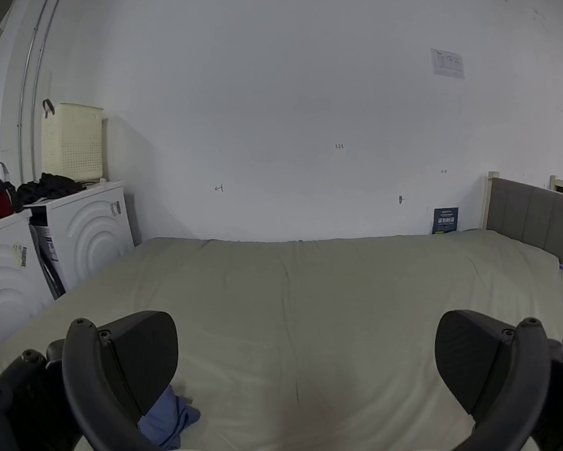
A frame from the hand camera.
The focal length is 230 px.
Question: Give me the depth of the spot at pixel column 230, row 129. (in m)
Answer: ~1.113 meters

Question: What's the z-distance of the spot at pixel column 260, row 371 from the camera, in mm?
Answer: ~438 millimeters

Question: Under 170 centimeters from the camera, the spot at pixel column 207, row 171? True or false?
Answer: true

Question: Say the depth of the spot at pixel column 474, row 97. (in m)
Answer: ~0.863 meters

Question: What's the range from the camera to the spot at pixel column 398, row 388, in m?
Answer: ~0.345 meters

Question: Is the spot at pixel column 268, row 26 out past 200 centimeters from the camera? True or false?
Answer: false

